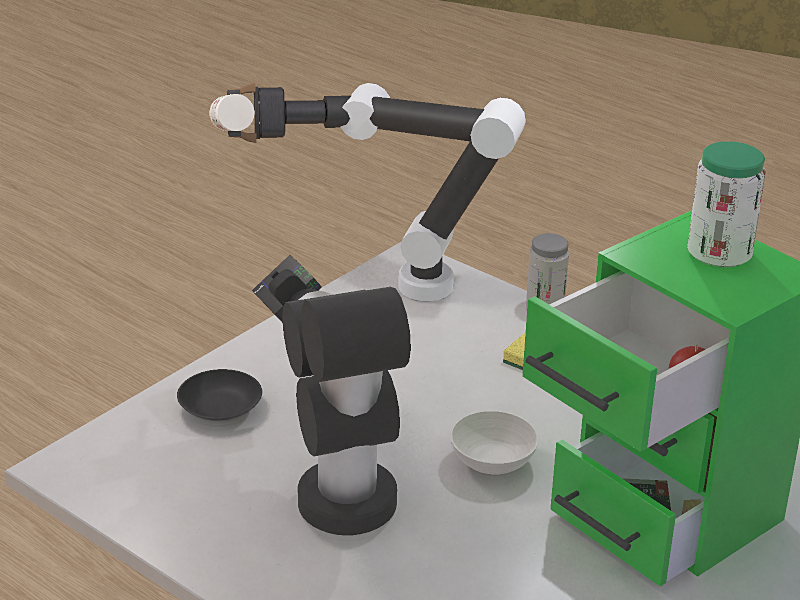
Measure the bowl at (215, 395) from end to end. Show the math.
Physical size ≈ 12.9 cm
Endpoints: (177, 395), (261, 395)
Apparent size = 261 - 177 = 84 px
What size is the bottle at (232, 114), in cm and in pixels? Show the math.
Physical size ≈ 5.8 cm
Endpoints: (232, 94), (232, 130)
Apparent size = 130 - 94 = 36 px
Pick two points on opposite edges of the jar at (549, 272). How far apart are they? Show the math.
Physical size ≈ 6.5 cm
Endpoints: (528, 271), (567, 273)
Apparent size = √((567 - 528)² + (273 - 271)²) = 39 px
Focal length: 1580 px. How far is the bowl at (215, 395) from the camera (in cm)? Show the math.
Depth = focal length × physical size / apparent size = 1580 × 12.9 / 84 = 242.6 cm
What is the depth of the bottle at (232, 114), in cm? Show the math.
Depth = focal length × physical size / apparent size = 1580 × 5.8 / 36 = 254.6 cm
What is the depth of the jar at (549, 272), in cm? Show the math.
Depth = focal length × physical size / apparent size = 1580 × 6.5 / 39 = 263.3 cm
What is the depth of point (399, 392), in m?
2.487
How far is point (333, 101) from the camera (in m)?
2.704
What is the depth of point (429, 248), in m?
2.662
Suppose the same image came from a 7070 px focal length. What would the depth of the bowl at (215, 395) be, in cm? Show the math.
Depth = focal length × physical size / apparent size = 7070 × 12.9 / 84 = 1085.8 cm
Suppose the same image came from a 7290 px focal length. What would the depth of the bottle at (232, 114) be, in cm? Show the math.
Depth = focal length × physical size / apparent size = 7290 × 5.8 / 36 = 1174.5 cm
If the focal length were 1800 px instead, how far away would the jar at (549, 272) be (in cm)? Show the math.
Depth = focal length × physical size / apparent size = 1800 × 6.5 / 39 = 300.0 cm
